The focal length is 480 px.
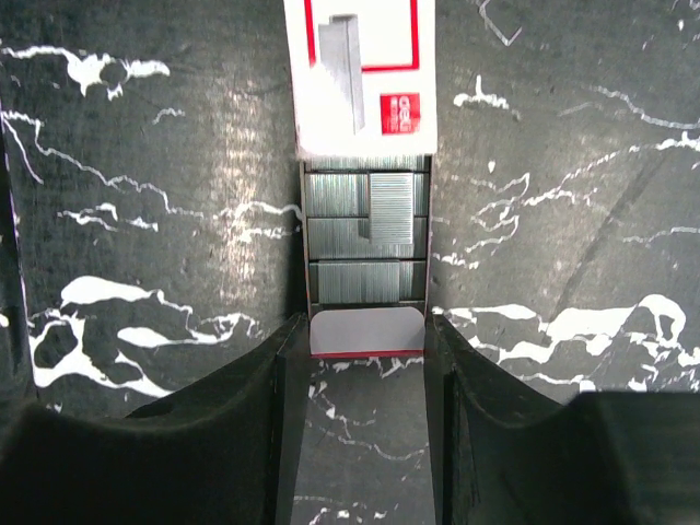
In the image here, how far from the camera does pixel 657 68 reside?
5.14 inches

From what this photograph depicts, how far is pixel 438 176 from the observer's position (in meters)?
0.140

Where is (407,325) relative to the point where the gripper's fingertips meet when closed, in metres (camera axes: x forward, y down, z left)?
(-0.004, 0.000, -0.012)

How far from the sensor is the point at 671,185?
0.459ft

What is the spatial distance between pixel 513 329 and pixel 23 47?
16.3cm

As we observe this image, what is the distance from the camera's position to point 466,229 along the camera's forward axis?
0.145 meters

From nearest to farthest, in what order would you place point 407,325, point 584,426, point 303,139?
point 584,426, point 303,139, point 407,325

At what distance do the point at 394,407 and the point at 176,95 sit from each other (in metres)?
0.118

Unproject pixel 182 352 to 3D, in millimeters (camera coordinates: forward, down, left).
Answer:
(158, 29, 54)

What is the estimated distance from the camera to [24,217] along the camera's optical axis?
0.146 metres

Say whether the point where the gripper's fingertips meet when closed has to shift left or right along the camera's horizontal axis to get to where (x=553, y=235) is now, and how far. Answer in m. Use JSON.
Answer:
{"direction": "right", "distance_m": 0.059}

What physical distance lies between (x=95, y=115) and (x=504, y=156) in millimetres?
117

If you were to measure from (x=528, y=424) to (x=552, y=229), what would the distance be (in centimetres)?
11.7

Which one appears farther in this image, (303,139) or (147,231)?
(147,231)

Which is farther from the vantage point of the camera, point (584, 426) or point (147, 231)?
point (147, 231)

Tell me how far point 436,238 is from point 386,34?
0.197ft

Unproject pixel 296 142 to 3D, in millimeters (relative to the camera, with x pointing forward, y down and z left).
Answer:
(138, -34, 15)

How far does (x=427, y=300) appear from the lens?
149mm

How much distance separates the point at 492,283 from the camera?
150mm

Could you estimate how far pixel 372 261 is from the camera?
5.58 inches

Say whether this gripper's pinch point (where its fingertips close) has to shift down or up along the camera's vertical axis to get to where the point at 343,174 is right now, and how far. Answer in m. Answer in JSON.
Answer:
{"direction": "up", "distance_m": 0.044}

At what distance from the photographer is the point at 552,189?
14.1 centimetres

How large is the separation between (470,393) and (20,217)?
0.139 m

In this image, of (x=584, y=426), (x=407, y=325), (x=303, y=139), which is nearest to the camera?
(x=584, y=426)

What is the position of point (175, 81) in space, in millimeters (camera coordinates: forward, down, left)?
(134, -50, 47)

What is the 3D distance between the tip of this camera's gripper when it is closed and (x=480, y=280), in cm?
3.9
